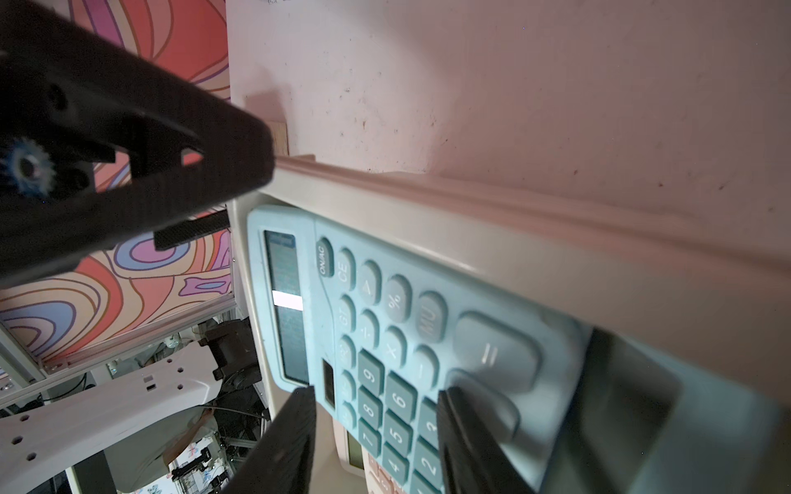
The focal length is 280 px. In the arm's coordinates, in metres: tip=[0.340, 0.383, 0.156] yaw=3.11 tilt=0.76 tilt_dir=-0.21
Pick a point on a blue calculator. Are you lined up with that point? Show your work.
Blue calculator: at (384, 308)
Spot straight below the gripper: (411, 378)
Offset right in the image ≈ -0.012 m
Offset up in the image ≈ 0.025 m
Image right, in the arm's axes = (cos(yaw), sin(yaw)) = (cos(3.11), sin(3.11)) = (-1.000, 0.032)
Image up, in the arm's axes = (-sin(yaw), cos(yaw)) = (-0.032, -1.000)
Move = offset right * image right + offset up * image up = -0.012 * (-1.000, 0.032) + 0.025 * (-0.032, -1.000) = (0.011, -0.025) m
Goal = tip + move = (0.340, 0.383) + (0.011, -0.025) = (0.351, 0.358) m
Distance to move = sqrt(0.011^2 + (-0.025)^2) = 0.027 m
Lined up (within 0.02 m)? 0.027 >= 0.02, so no
